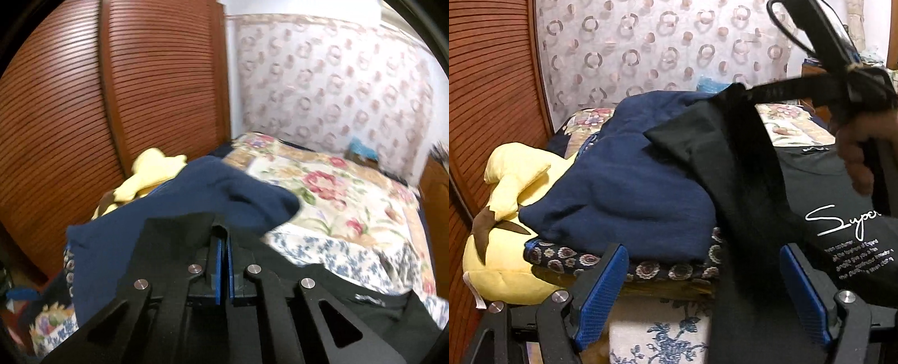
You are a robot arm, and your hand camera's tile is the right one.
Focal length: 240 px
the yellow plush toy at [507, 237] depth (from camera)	13 inches.
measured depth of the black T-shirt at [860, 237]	8 inches.
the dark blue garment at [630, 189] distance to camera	8 inches.
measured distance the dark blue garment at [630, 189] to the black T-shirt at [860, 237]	10 inches.
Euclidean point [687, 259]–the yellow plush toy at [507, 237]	13 inches.
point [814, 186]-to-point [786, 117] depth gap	38 inches.
